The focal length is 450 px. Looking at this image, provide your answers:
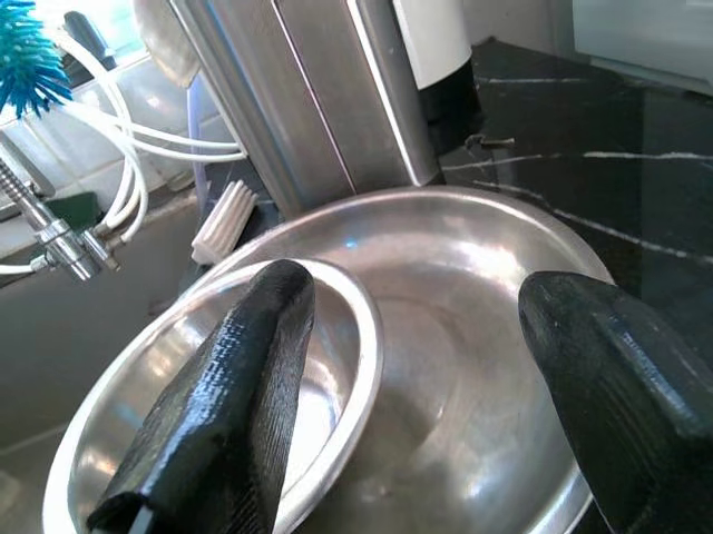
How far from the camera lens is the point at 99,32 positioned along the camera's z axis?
0.46 m

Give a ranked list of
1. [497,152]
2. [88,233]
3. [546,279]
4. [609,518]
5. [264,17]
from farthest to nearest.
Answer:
1. [88,233]
2. [497,152]
3. [264,17]
4. [546,279]
5. [609,518]

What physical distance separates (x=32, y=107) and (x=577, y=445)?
1.273 feet

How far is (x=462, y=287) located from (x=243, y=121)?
0.15 m

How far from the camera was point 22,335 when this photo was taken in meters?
0.52

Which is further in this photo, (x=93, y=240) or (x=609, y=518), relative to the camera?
(x=93, y=240)

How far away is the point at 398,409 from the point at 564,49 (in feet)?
1.44

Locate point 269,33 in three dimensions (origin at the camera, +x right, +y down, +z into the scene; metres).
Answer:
(-0.042, -0.109, 0.221)

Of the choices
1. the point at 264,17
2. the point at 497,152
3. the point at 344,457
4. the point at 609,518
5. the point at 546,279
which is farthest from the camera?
the point at 497,152

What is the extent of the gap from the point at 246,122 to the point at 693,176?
0.750 feet

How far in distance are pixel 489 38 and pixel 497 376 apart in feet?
1.46

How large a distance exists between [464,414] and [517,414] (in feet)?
0.07

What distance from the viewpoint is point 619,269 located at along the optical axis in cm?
18.3

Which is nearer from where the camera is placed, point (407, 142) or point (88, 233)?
point (407, 142)

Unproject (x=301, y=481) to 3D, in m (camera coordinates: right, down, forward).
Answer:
(-0.013, 0.058, 0.115)

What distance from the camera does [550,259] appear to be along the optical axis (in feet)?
0.55

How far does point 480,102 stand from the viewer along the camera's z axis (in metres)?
0.36

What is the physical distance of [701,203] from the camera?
19.5cm

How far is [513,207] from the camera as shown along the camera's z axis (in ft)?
0.60

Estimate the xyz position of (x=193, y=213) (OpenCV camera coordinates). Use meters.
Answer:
(-0.168, -0.044, 0.469)

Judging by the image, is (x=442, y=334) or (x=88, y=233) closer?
(x=442, y=334)

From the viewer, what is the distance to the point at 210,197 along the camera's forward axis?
42.5 cm

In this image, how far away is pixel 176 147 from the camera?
1.463 ft
